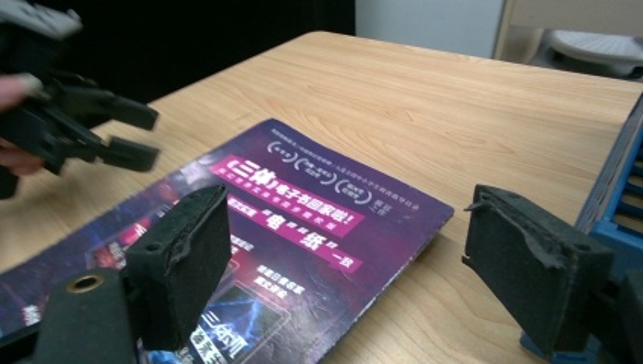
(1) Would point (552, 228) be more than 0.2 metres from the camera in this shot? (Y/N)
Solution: N
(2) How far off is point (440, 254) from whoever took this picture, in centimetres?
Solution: I'd say 21.7 centimetres.
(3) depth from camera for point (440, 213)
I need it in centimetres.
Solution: Around 20.6 centimetres.
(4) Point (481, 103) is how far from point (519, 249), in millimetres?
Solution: That's roughly 317 millimetres.
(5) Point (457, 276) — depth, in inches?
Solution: 8.0 inches from the camera.
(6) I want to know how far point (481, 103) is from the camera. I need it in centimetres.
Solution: It's about 34.9 centimetres away.
